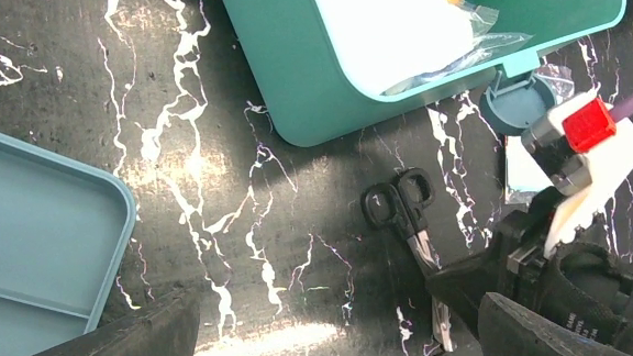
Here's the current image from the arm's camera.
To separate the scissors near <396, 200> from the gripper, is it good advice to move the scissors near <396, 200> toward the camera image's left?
no
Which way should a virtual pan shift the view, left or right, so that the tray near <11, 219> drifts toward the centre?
left
